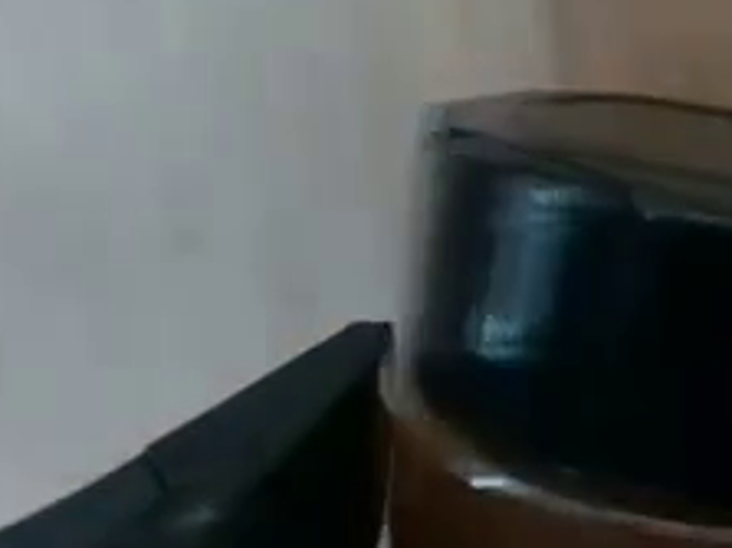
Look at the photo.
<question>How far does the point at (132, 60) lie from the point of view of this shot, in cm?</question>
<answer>Estimated at 11.9 cm.</answer>
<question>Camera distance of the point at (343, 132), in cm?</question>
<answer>I'd say 11.3 cm.</answer>
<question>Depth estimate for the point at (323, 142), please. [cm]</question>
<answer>It's roughly 11.4 cm from the lens.</answer>
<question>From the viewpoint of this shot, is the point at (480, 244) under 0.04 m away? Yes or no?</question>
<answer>no</answer>
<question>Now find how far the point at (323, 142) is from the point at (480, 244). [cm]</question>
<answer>Just about 3.6 cm.</answer>
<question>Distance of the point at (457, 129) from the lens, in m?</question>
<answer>I'd estimate 0.089 m.</answer>
